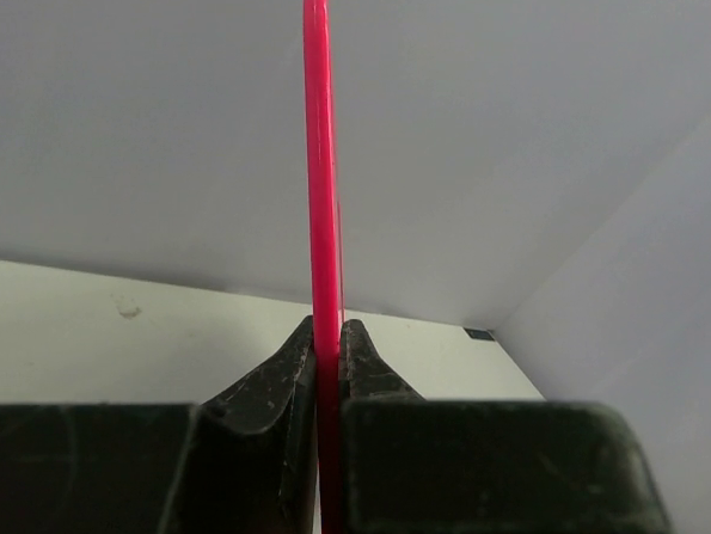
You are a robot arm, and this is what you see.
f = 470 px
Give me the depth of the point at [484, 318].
Maybe 107.2 cm.
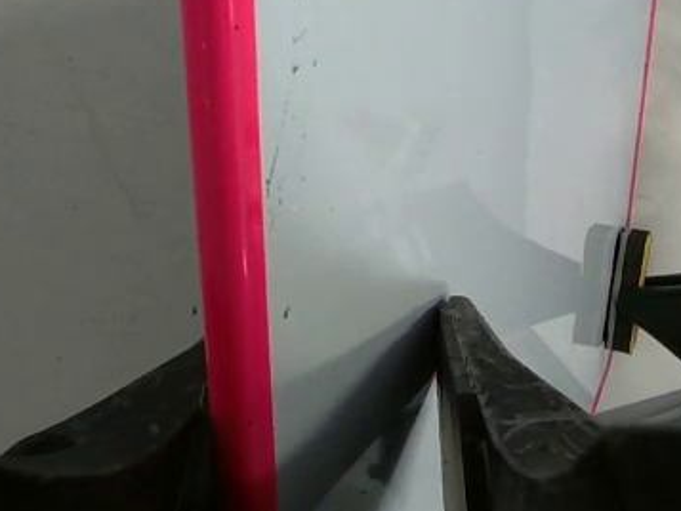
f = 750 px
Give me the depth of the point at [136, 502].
Maybe 6.6 cm.
